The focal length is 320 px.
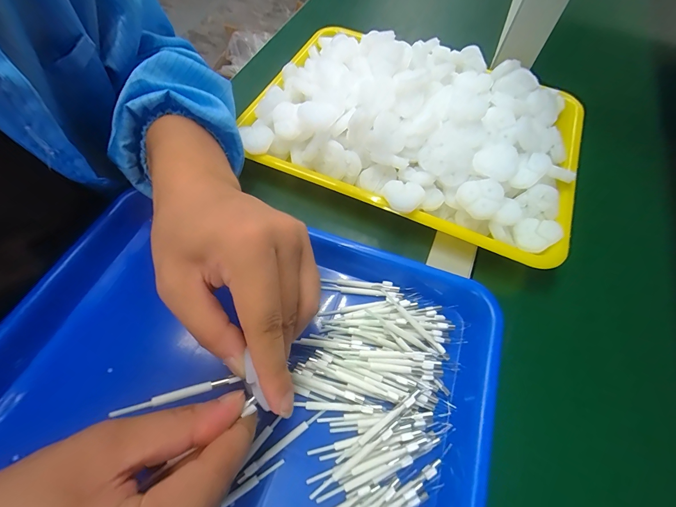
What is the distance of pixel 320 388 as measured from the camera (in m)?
0.227

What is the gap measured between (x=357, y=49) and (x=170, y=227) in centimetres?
28.3

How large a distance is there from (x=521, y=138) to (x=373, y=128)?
13.8 cm

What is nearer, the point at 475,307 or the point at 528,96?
the point at 475,307

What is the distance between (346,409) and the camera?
22.2 centimetres

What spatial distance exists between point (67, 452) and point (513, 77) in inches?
17.23

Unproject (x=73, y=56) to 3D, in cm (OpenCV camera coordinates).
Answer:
(-17.7, -13.2, 21.4)

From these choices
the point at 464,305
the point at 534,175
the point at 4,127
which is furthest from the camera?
the point at 534,175

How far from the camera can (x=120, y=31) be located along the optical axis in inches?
9.46

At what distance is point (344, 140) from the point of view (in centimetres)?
30.6

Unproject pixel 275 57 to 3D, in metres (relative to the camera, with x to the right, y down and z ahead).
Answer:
(-0.092, -0.290, 0.474)

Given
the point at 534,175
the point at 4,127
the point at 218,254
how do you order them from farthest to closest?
the point at 534,175 > the point at 4,127 > the point at 218,254

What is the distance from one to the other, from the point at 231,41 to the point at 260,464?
0.851 metres

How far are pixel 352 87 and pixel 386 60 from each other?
0.047m

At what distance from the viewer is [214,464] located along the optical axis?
0.471 feet

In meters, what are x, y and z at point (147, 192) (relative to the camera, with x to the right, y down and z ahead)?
(-0.160, -0.051, 0.267)

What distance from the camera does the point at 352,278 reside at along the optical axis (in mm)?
272

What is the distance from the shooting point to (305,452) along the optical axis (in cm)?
21.2

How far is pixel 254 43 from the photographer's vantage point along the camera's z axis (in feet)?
2.438

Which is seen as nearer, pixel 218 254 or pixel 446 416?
pixel 218 254

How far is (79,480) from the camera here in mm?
128

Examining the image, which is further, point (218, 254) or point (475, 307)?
point (475, 307)

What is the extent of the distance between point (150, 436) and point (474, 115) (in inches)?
13.18
